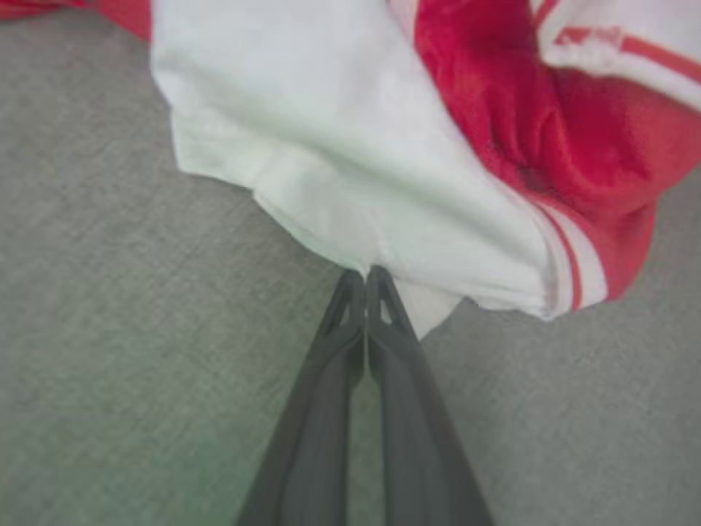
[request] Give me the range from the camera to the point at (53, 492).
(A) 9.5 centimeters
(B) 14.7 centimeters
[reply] A
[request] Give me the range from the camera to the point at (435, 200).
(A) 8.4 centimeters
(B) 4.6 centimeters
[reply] A
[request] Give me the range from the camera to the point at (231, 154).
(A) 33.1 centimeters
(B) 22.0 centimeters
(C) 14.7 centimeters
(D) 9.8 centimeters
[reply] D
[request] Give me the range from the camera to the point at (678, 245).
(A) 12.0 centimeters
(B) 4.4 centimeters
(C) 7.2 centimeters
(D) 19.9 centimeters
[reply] A
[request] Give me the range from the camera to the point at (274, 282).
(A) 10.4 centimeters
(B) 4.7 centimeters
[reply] A
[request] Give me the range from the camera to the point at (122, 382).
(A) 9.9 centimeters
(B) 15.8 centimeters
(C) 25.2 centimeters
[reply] A
